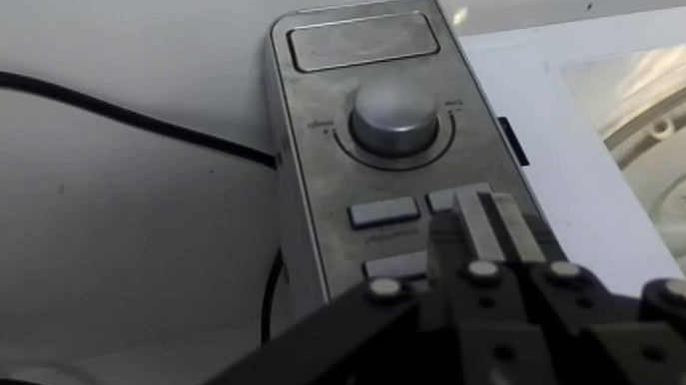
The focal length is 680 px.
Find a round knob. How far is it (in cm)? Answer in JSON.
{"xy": [394, 114], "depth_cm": 24.2}
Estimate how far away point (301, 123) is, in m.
0.256
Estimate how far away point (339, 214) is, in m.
0.228
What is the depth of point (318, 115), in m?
0.258
